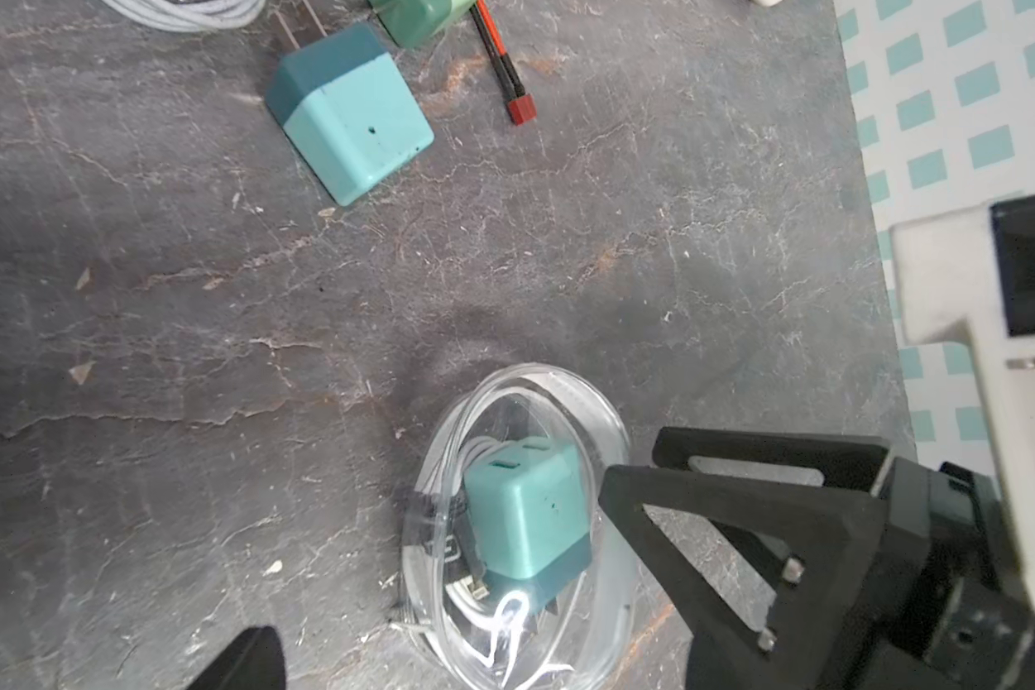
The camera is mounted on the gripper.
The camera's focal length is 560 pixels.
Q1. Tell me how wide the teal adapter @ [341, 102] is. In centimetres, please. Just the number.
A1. 4.4

